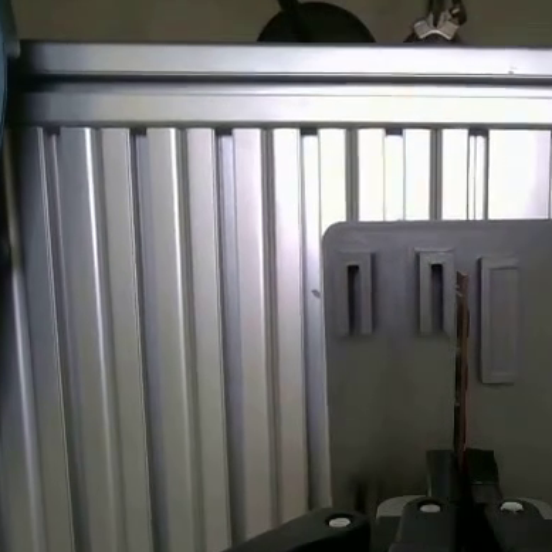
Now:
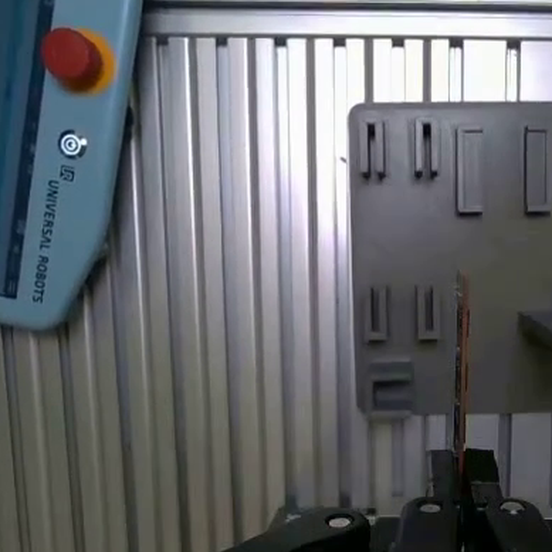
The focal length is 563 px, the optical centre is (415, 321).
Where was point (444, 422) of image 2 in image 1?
out of view
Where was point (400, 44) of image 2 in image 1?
[397, 133]
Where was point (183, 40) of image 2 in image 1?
[83, 131]
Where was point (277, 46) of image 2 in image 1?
[219, 136]
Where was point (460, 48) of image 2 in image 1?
[483, 138]
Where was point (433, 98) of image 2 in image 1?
[445, 213]
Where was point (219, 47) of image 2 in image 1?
[136, 139]
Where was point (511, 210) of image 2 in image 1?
out of view
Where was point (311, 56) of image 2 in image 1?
[268, 152]
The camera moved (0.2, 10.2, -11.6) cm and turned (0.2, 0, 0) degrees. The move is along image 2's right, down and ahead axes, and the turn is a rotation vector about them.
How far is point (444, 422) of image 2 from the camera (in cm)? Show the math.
Match in image 1: out of view, so can't triangulate
Depth by eye ≈ 41.1 cm
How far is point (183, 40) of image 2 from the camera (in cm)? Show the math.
Match in image 1: (83, 131)
Lens distortion: small
Corrected for the turn = (83, 131) rotated by (-0.2, 0, 0) degrees = (83, 133)
Shift in x = 83 − 183 = -100 px
Pixels from centre = 83 − 415 = -332 px
Depth = (focal length × move right − pixels from centre × move ahead) ÷ shift = (563 × 0.2 − (-332) × (-11.6)) ÷ (-100) = (112.6 − 3851.2) ÷ (-100) = -3738.6 ÷ (-100) = 37.4 cm
